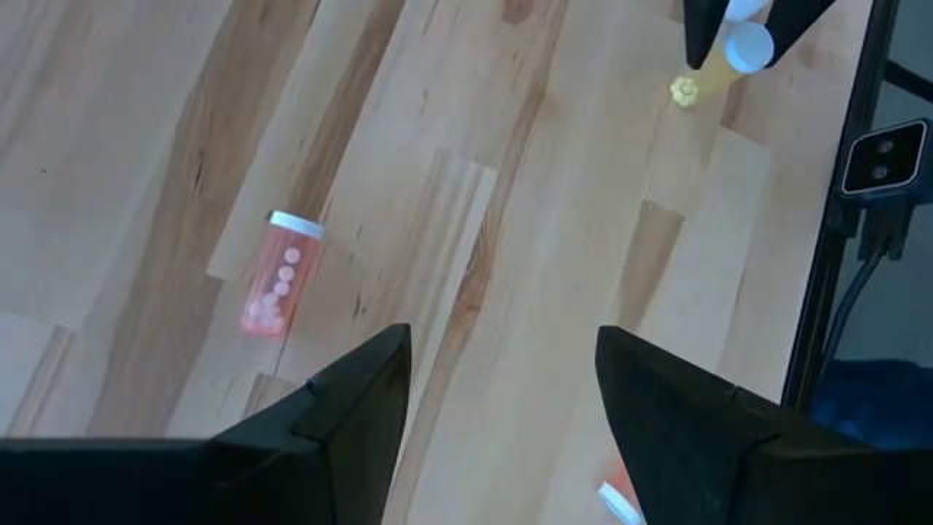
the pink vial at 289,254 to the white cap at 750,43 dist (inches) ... 10.9
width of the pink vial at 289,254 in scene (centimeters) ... 2.6
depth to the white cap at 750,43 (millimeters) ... 255
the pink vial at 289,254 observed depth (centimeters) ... 25.8
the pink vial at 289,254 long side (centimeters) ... 6.6
